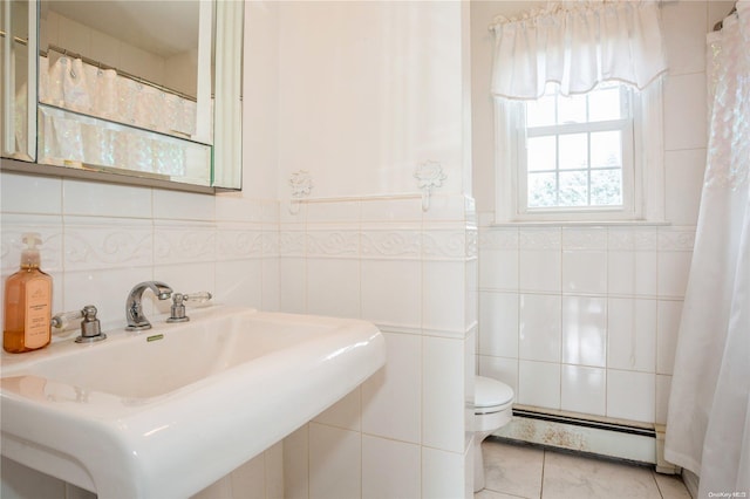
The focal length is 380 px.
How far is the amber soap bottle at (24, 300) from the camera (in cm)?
67.1
